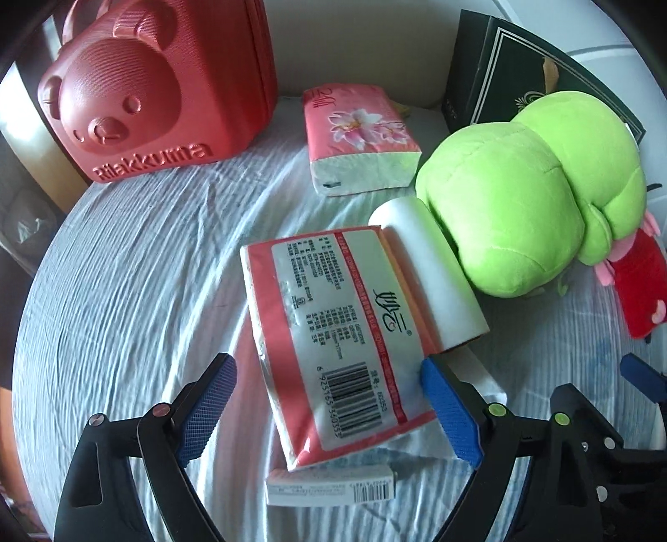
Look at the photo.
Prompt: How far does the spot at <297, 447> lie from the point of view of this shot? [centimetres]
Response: 9.2

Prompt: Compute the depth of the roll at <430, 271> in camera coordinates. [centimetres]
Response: 13.4

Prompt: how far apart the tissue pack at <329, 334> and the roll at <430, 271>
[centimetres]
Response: 6.6

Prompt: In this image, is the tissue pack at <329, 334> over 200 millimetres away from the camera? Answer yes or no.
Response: no

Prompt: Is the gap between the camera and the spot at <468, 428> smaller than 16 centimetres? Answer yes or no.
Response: yes

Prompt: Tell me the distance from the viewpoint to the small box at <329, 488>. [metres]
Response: 0.106

